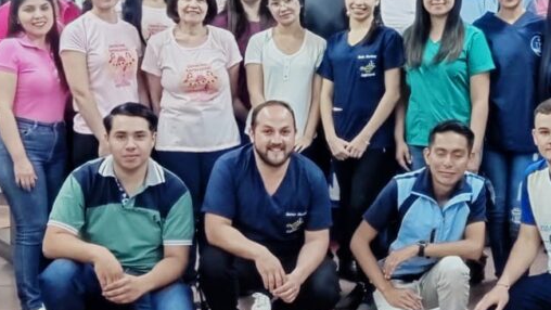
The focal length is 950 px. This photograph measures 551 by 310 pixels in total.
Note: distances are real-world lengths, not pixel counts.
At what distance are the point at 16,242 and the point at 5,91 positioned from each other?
2.02ft

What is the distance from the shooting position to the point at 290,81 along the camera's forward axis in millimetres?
3875

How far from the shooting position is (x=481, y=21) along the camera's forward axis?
153 inches

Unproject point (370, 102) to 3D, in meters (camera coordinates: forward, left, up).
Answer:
(3.85, -0.39, 0.22)

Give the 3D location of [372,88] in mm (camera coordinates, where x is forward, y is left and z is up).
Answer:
(3840, -397, 272)

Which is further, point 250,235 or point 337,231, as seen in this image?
point 337,231

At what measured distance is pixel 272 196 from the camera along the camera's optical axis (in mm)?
3390

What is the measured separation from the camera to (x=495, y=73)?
3.81 metres

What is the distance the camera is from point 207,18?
4.10m

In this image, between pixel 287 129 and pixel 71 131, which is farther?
pixel 71 131

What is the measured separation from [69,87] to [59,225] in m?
0.76

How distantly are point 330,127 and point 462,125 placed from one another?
2.20ft

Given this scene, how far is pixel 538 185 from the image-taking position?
319cm

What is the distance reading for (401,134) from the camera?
391cm

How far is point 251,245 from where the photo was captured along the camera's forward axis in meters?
3.31

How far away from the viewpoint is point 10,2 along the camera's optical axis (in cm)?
380

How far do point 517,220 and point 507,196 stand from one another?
0.56 ft

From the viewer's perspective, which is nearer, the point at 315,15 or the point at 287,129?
the point at 287,129

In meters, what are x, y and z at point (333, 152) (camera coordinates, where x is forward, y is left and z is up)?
(3.86, -0.24, 0.01)

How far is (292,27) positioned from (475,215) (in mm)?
1103

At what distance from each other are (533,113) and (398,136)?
0.55m
